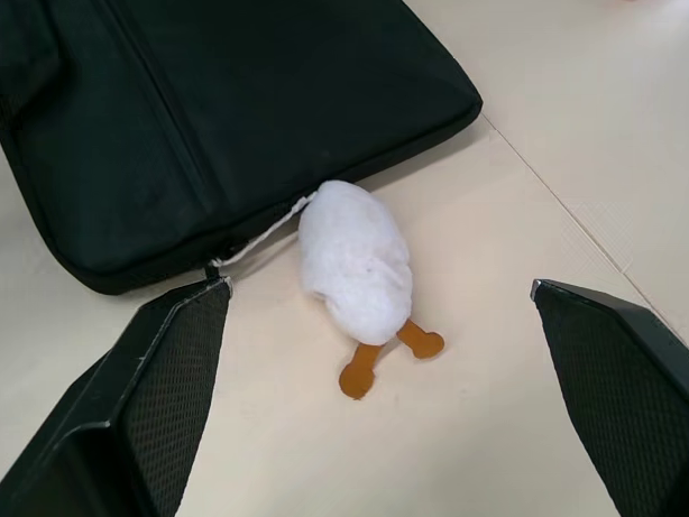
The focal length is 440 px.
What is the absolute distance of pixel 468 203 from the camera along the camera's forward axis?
0.291m

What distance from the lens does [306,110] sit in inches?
10.37

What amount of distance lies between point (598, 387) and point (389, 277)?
0.499ft

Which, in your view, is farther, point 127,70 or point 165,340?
point 127,70

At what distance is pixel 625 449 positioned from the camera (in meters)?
0.070

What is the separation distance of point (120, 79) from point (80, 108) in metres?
0.028

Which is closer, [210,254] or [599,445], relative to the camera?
[599,445]

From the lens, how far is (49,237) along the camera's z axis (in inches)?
8.48

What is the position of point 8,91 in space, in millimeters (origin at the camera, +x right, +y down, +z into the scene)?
(-179, -89, 232)

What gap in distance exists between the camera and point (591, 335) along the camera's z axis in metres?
0.080

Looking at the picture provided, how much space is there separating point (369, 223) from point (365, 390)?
3.45 inches

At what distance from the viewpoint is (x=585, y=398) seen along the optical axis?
8.2 centimetres

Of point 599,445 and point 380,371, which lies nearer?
point 599,445

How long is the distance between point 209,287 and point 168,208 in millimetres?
147

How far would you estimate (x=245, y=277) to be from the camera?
0.246 metres

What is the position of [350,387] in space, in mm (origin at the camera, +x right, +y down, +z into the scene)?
(3, 67, 229)

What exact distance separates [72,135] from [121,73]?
0.155 ft

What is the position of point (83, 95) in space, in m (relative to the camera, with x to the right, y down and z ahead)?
(-0.144, -0.090, 0.241)

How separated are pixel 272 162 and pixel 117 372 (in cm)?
19.6

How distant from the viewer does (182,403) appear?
2.90 inches

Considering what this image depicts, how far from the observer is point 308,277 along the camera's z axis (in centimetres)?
23.6
